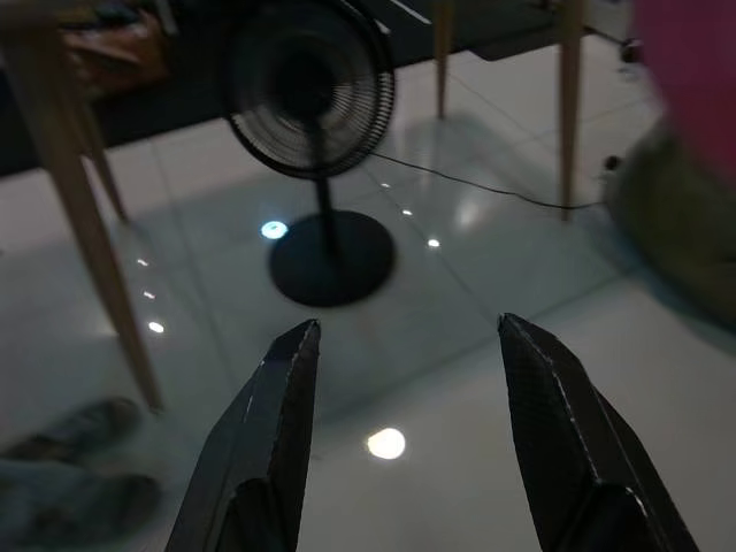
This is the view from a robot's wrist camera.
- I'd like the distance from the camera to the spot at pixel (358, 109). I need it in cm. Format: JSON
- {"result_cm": 85.6}
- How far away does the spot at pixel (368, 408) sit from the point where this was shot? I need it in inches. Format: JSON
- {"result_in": 34.5}
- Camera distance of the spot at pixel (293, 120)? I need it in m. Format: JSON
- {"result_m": 0.842}
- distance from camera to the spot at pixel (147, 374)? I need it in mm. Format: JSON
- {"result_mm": 865}
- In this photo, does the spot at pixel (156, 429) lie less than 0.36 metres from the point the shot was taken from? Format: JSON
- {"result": false}
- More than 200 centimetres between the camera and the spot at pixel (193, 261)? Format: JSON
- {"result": false}
